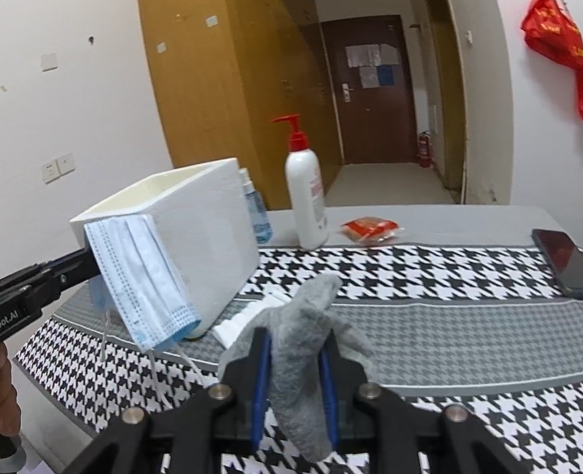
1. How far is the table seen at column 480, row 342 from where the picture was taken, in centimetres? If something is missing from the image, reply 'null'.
21.7
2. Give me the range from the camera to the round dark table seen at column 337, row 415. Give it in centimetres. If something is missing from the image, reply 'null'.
null
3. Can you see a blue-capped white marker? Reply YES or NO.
NO
